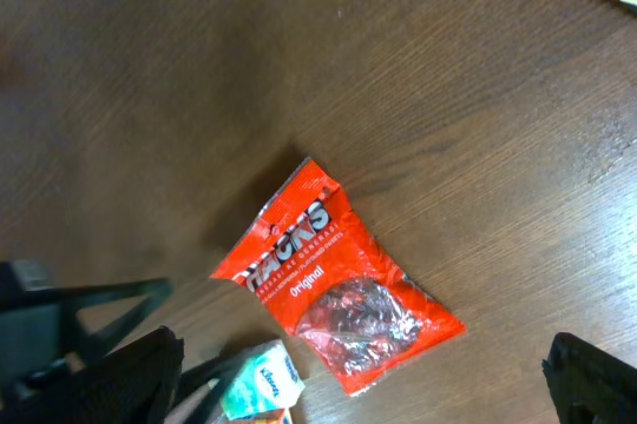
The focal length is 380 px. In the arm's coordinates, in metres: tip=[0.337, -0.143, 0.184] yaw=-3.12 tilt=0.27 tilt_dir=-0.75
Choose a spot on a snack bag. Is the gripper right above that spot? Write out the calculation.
Snack bag: at (309, 260)
Spot straight below the gripper: (415, 197)
Offset right in the picture ≈ -0.069 m
Offset up in the picture ≈ -0.041 m
Picture right, in the arm's axes = (cos(yaw), sin(yaw)) = (cos(-3.12), sin(-3.12)) = (-1.000, -0.022)
Picture up, in the arm's axes = (-sin(yaw), cos(yaw)) = (0.022, -1.000)
Move = offset right × picture right + offset up × picture up = -0.069 × (-1.000, -0.022) + (-0.041) × (0.022, -1.000) = (0.068, 0.043) m
Target = tip + move = (0.337, -0.143) + (0.068, 0.043) = (0.405, -0.100) m
Distance to move = √(0.068² + 0.043²) = 0.080 m
Lined up (within 0.02 m)? 0.080 ≥ 0.02, so no
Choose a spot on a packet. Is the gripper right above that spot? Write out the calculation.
Packet: at (267, 386)
Spot straight below the gripper: (415, 197)
Offset right in the picture ≈ -0.118 m
Offset up in the picture ≈ -0.164 m
Picture right, in the arm's axes = (cos(yaw), sin(yaw)) = (cos(-3.12), sin(-3.12)) = (-1.000, -0.022)
Picture up, in the arm's axes = (-sin(yaw), cos(yaw)) = (0.022, -1.000)
Move = offset right × picture right + offset up × picture up = -0.118 × (-1.000, -0.022) + (-0.164) × (0.022, -1.000) = (0.114, 0.167) m
Target = tip + move = (0.337, -0.143) + (0.114, 0.167) = (0.451, 0.024) m
Distance to move = √(0.114² + 0.167²) = 0.202 m
Lined up (within 0.02 m)? 0.202 ≥ 0.02, so no
